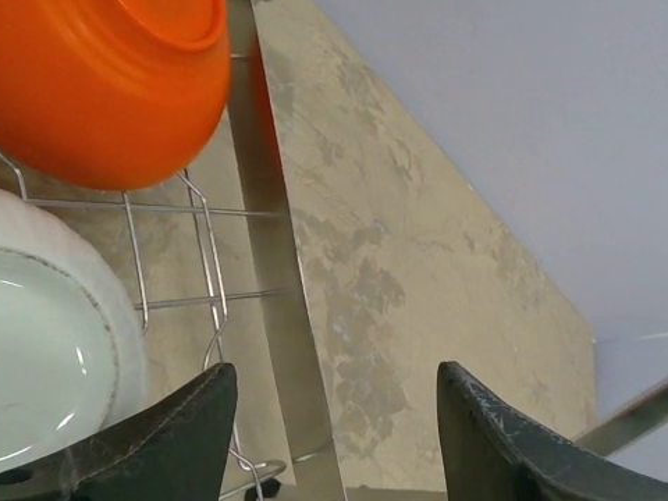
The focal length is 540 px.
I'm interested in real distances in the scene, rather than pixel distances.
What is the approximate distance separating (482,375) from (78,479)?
49.0cm

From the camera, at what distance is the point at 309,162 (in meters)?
0.39

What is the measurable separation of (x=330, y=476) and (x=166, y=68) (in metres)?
0.18

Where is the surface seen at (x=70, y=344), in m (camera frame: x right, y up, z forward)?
(-0.060, -0.021, 0.124)

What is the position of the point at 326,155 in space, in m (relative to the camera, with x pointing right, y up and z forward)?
(-0.005, 0.070, 0.407)

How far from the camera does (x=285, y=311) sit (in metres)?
0.25

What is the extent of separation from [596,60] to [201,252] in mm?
364

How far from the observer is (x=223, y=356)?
0.27 metres

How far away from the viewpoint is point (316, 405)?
9.58 inches

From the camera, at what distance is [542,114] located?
50.4cm

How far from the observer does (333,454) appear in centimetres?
23.9

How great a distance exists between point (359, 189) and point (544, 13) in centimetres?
20.0

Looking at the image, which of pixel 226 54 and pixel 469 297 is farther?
pixel 469 297

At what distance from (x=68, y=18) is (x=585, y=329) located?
0.81 meters

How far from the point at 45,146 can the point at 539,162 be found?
0.48 m

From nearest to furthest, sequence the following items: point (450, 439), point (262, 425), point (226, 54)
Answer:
point (450, 439) → point (226, 54) → point (262, 425)

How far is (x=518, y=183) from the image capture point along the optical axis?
583 mm

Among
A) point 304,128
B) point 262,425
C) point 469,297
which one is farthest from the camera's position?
point 469,297

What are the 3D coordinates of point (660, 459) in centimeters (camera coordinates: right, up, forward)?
(46.1, -29.5, 71.6)

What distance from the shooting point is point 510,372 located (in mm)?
567

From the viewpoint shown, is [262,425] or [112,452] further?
[262,425]

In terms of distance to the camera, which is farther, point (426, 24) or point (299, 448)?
point (426, 24)

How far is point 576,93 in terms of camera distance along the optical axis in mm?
478
